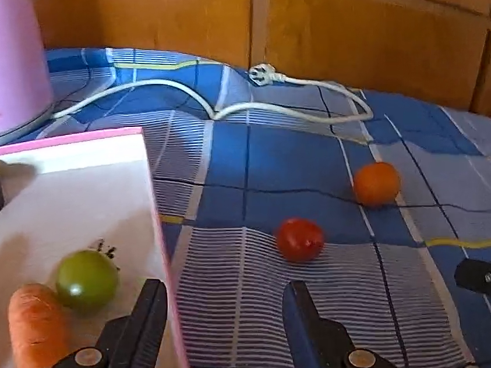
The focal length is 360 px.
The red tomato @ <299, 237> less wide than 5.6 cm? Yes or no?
Yes

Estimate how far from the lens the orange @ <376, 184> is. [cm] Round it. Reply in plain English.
The camera is 26 cm from the orange @ <376, 184>.

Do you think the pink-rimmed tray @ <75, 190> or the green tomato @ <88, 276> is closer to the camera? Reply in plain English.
The closer one is the green tomato.

